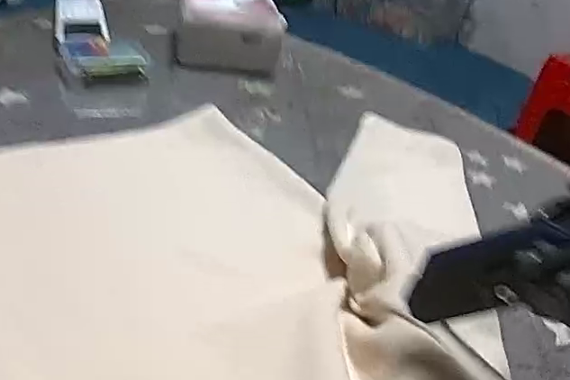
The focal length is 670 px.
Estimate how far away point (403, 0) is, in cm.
196.0
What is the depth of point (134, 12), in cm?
66.2
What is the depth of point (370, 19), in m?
2.039
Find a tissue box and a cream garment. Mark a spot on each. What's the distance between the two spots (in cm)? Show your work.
Tissue box: at (221, 34), depth ≈ 51.9 cm
Cream garment: at (31, 319), depth ≈ 25.0 cm
Offset across the image ≈ 22.9 cm
Depth offset = 51.9 - 25.0 = 26.9 cm
Distance = √(offset across the image² + depth offset²) = √(22.9² + 26.9²) = 35.3 cm
